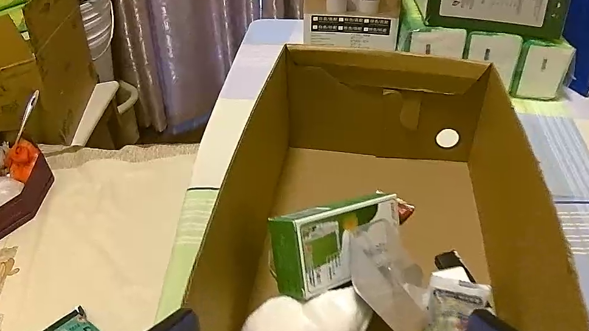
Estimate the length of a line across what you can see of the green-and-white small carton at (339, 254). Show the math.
Actual size: about 6.0 cm
Endpoints: (328, 205), (346, 283)
Size in the image = sqrt((346 - 328)^2 + (283 - 205)^2) = 80 px
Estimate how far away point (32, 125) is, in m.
0.94
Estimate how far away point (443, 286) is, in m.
0.31
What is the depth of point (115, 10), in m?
1.43
